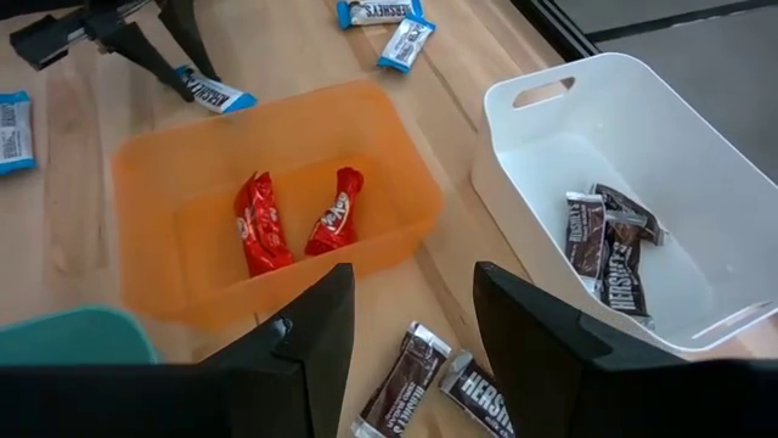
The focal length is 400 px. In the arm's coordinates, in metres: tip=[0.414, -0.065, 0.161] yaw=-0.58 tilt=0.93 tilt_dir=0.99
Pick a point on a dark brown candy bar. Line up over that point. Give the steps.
Dark brown candy bar: pixel (382, 421)
Where the gripper would land: (403, 384)
Error right in the picture ≈ -0.012 m
Error up in the picture ≈ -0.020 m
Picture right, in the arm's axes = (cos(yaw), sin(yaw)) = (cos(-0.58), sin(-0.58)) = (0.836, -0.548)
Picture up, in the arm's axes = (-sin(yaw), cos(yaw)) = (0.548, 0.836)
Move = error right · picture right + error up · picture up = -0.012 · (0.836, -0.548) + (-0.020) · (0.548, 0.836) = (-0.021, -0.010) m
Goal = tip + move = (0.414, -0.065) + (-0.021, -0.010) = (0.393, -0.075) m
Length of the move = √((-0.021)² + (-0.010)²) = 0.023 m
Lined up before the move (within 0.02 m)? 0.023 ≥ 0.02, so no
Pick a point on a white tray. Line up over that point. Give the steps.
White tray: pixel (616, 134)
Where the gripper would land: (403, 384)
Error right in the picture ≈ 0.181 m
Error up in the picture ≈ 0.191 m
Picture right, in the arm's axes = (cos(yaw), sin(yaw)) = (cos(-0.58), sin(-0.58)) = (0.836, -0.548)
Picture up, in the arm's axes = (-sin(yaw), cos(yaw)) = (0.548, 0.836)
Move = error right · picture right + error up · picture up = 0.181 · (0.836, -0.548) + 0.191 · (0.548, 0.836) = (0.256, 0.060) m
Goal = tip + move = (0.414, -0.065) + (0.256, 0.060) = (0.670, -0.005) m
Length of the move = √(0.256² + 0.060²) = 0.263 m
Lined up before the move (within 0.02 m)? 0.263 ≥ 0.02, so no
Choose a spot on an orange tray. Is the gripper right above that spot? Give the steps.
Orange tray: pixel (320, 132)
Where the gripper would land: (403, 384)
Error right in the picture ≈ -0.063 m
Error up in the picture ≈ 0.179 m
Picture right, in the arm's axes = (cos(yaw), sin(yaw)) = (cos(-0.58), sin(-0.58)) = (0.836, -0.548)
Picture up, in the arm's axes = (-sin(yaw), cos(yaw)) = (0.548, 0.836)
Move = error right · picture right + error up · picture up = -0.063 · (0.836, -0.548) + 0.179 · (0.548, 0.836) = (0.045, 0.184) m
Goal = tip + move = (0.414, -0.065) + (0.045, 0.184) = (0.459, 0.119) m
Length of the move = √(0.045² + 0.184²) = 0.189 m
Lined up (within 0.02 m)? 0.189 ≥ 0.02, so no
